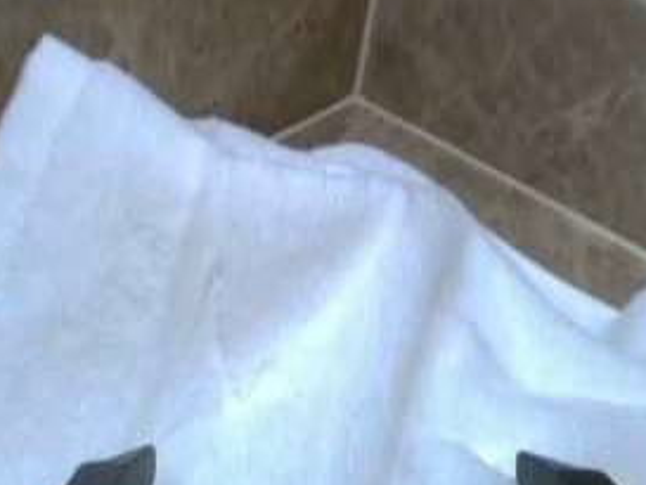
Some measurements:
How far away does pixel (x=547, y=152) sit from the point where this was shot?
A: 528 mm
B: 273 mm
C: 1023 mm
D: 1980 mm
A
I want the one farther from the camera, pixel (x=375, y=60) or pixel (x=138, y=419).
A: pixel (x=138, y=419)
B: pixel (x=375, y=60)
B
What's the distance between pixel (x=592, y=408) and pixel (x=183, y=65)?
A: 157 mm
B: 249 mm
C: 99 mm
B
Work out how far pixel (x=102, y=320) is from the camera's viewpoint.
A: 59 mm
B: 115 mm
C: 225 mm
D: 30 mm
C
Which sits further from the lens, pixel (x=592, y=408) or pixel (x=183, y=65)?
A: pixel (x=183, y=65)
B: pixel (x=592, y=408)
A
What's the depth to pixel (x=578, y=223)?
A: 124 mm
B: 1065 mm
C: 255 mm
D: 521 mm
D
